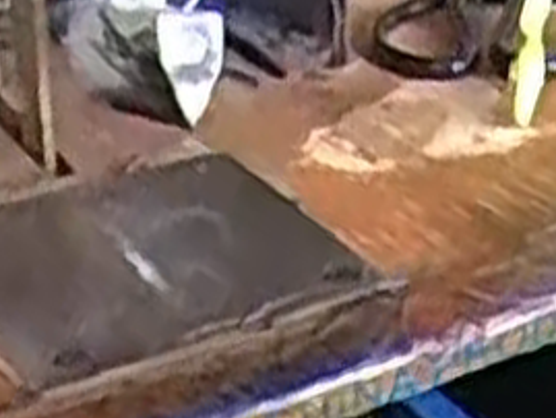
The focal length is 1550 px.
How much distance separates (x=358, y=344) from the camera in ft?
1.618

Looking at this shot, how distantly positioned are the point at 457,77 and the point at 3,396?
286 millimetres

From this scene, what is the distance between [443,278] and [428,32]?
0.724ft

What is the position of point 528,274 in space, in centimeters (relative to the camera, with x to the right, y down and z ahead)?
(8.5, 2.2, 52.4)

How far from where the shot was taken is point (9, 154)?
0.650 meters

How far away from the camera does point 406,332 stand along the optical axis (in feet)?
1.631

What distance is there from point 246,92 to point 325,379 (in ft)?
0.764

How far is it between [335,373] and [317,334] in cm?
1.9

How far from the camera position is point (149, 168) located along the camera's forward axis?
0.620 metres

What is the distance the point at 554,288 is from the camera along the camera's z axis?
512 mm

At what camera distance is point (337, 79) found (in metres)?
0.689

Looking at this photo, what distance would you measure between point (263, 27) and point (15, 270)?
0.194m

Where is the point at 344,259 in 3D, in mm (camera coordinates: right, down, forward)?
(23, 18, 540)

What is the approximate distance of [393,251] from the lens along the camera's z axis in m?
0.548

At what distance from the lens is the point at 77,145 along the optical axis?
63.0cm

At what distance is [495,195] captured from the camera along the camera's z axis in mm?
580

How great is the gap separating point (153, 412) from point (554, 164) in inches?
8.31

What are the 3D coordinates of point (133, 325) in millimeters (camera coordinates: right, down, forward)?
(-57, 46, 621)
